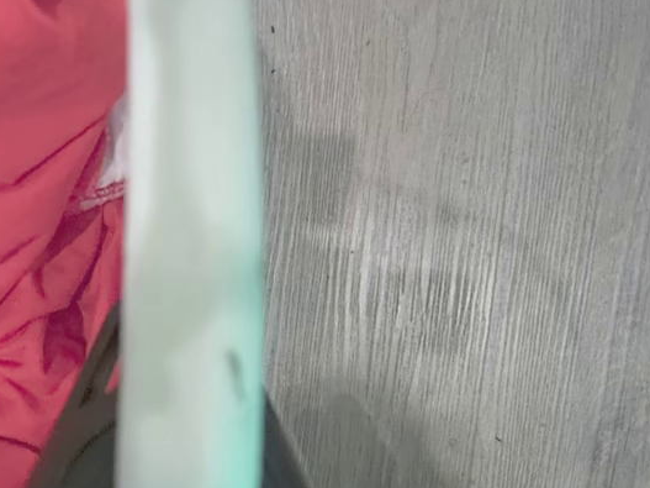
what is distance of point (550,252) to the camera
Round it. ~40 cm
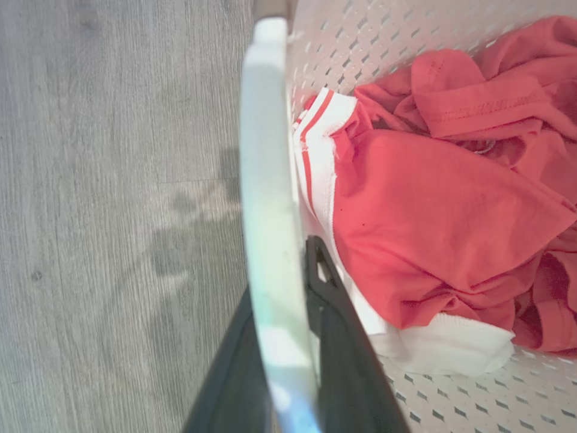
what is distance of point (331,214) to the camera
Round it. ~15 cm
